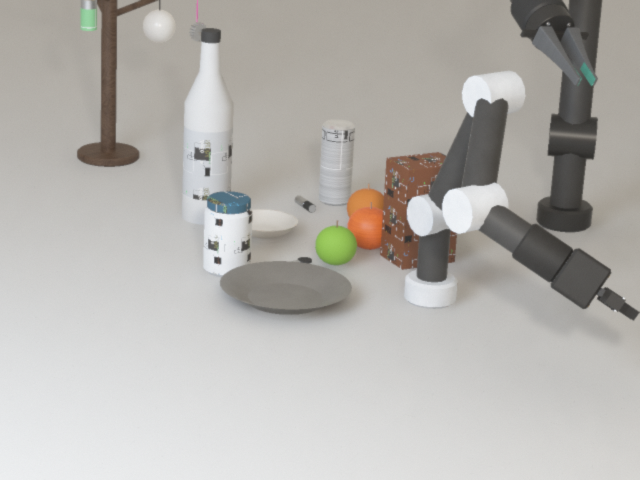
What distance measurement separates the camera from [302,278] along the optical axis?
95.96 inches

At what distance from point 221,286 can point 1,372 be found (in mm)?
371

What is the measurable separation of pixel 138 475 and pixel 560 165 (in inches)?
42.45

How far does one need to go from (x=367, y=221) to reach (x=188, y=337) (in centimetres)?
43.0

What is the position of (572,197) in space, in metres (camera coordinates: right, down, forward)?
(0.402, -0.068, 2.711)

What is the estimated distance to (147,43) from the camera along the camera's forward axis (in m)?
3.784

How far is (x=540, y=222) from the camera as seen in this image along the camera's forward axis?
8.962ft

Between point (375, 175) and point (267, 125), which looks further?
point (267, 125)

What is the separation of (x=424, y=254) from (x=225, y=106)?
1.445 feet

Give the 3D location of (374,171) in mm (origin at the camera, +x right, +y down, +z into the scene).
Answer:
(95, -119, 2970)

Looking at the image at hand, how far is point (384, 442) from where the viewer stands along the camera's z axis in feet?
6.491

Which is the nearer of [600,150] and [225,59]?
[600,150]

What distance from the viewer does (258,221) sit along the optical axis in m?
2.669

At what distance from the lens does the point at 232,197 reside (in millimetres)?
2443

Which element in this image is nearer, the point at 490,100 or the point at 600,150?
the point at 490,100

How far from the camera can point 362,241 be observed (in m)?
2.565

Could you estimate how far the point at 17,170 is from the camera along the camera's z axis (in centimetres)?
287.5

